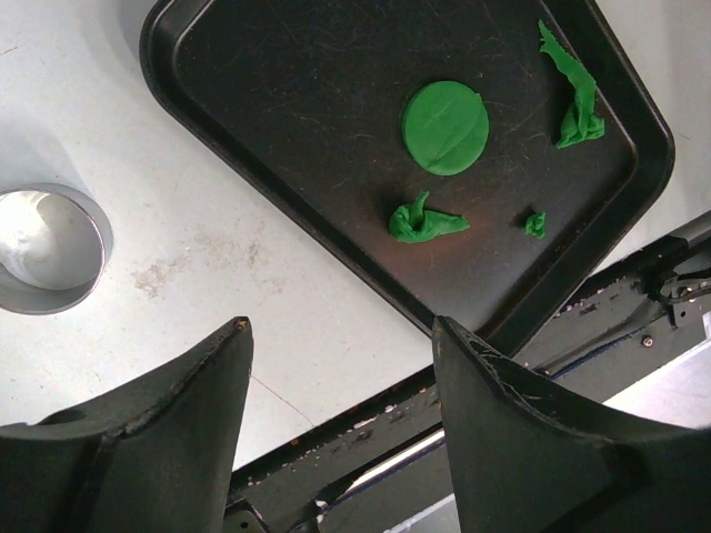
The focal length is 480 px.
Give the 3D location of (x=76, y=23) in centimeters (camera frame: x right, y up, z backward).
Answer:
(-15.2, 13.2, -25.5)

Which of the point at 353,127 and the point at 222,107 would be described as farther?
the point at 353,127

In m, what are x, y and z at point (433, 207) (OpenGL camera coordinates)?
(0.057, 0.044, -0.351)

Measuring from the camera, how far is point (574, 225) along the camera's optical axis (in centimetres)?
39.4

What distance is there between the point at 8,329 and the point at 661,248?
51.4 centimetres

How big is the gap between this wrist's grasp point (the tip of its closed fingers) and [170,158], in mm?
196

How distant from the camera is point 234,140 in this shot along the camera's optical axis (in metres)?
0.297

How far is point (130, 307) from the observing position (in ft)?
1.010

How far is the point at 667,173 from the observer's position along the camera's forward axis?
0.377 m

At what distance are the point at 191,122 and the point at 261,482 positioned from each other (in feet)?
0.903

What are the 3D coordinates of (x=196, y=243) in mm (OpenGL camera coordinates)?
(-104, 15, -308)

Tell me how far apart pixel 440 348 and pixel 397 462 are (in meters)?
0.310

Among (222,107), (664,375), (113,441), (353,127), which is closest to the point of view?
(113,441)

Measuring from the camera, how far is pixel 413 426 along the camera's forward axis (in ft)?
1.330

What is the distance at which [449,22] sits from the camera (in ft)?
1.033

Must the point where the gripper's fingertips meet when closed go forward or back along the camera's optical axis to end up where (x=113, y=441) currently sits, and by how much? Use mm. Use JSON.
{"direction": "back", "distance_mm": 89}

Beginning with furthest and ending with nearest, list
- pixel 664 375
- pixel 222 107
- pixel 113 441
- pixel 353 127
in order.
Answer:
pixel 664 375 > pixel 353 127 > pixel 222 107 > pixel 113 441

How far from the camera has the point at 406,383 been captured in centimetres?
39.4

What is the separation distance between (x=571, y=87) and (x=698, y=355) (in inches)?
12.61

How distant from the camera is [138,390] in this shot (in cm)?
8.6

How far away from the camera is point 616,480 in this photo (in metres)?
0.053

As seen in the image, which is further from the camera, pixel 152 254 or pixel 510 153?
pixel 510 153

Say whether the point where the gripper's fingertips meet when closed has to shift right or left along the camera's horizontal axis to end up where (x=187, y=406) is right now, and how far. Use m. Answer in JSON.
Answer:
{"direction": "left", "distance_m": 0.026}

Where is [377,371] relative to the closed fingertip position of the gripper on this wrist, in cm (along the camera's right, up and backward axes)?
(2.2, -6.5, -23.0)

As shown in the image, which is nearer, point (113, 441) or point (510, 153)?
point (113, 441)

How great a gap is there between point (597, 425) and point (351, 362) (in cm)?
31.2

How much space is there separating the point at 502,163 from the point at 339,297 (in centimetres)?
15.7
